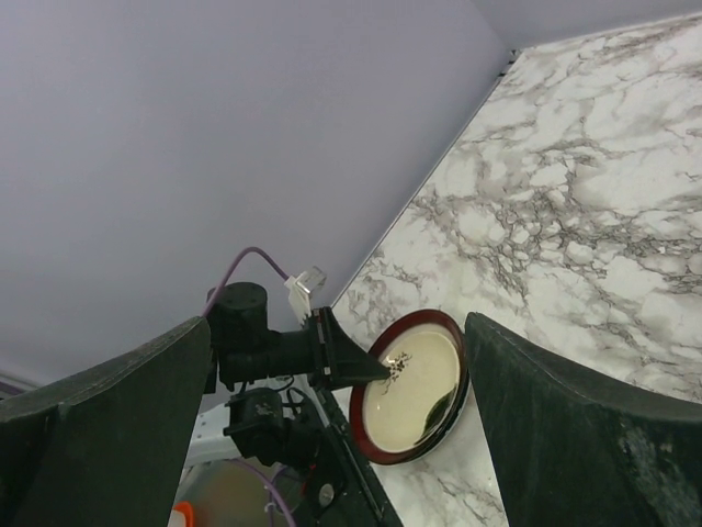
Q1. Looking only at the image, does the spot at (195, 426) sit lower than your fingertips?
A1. yes

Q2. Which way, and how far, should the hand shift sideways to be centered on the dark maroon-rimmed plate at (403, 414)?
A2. right 6.8 cm

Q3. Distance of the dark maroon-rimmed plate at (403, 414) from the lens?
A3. 53.1 cm

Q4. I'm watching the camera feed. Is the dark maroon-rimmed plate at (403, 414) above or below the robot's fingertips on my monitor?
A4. below

